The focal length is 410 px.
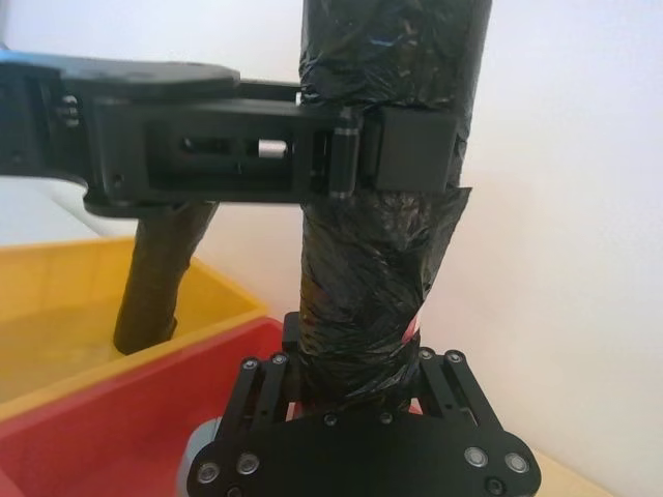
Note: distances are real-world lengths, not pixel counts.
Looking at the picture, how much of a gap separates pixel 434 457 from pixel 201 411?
27.5 centimetres

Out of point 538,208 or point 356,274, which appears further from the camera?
point 538,208

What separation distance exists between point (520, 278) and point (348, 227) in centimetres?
25.2

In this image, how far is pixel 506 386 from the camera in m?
0.328

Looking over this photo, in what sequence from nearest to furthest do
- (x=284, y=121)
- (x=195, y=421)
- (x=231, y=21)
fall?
(x=284, y=121)
(x=195, y=421)
(x=231, y=21)

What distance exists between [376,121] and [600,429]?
0.321m

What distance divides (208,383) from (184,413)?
2.7 centimetres

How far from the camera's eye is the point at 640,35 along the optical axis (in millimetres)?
255

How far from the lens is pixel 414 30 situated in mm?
87

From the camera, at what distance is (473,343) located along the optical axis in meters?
0.338

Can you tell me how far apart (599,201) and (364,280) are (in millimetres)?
244

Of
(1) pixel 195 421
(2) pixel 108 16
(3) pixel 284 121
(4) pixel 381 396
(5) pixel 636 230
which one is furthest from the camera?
(2) pixel 108 16

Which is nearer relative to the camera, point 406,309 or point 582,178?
point 406,309

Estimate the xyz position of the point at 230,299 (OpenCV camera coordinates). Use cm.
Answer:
(-10.1, 5.1, 40.1)

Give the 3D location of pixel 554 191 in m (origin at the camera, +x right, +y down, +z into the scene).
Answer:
(0.160, -0.041, 0.292)

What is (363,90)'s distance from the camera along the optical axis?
0.305 ft

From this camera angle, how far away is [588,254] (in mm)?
287

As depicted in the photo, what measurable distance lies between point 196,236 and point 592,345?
1.030 ft

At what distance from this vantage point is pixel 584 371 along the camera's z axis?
0.979 ft

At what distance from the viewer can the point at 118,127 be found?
0.084 m

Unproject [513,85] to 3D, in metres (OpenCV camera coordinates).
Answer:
(0.132, -0.120, 0.296)

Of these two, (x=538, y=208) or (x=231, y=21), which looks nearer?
(x=538, y=208)

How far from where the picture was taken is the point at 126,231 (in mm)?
552
